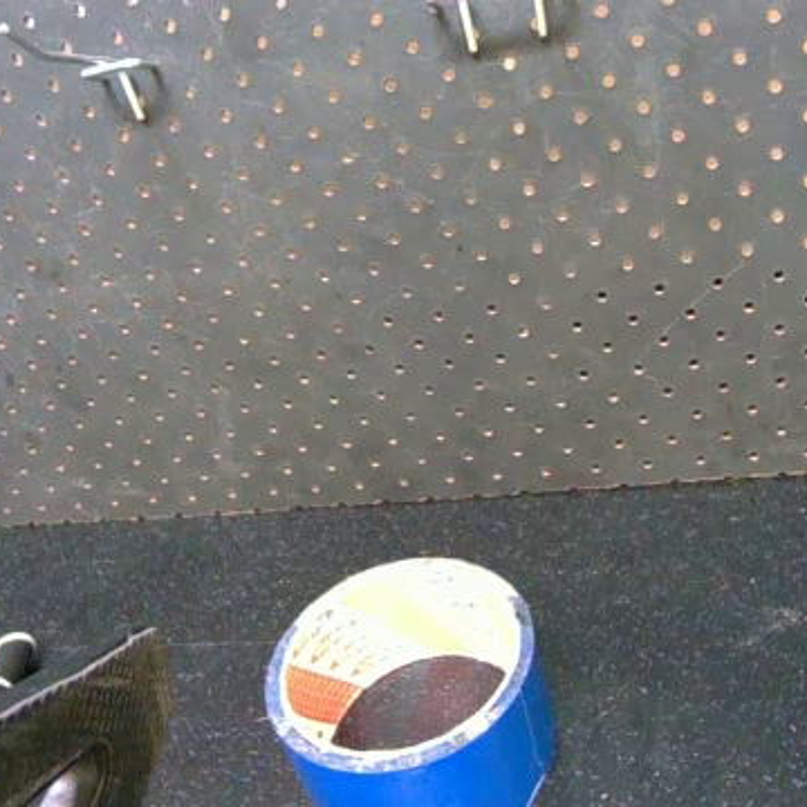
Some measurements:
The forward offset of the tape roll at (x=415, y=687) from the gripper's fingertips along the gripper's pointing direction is 5.1 inches.
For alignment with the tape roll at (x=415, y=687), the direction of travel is left.
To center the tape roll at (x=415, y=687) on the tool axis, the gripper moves 1.5 inches left and 6.2 inches down.
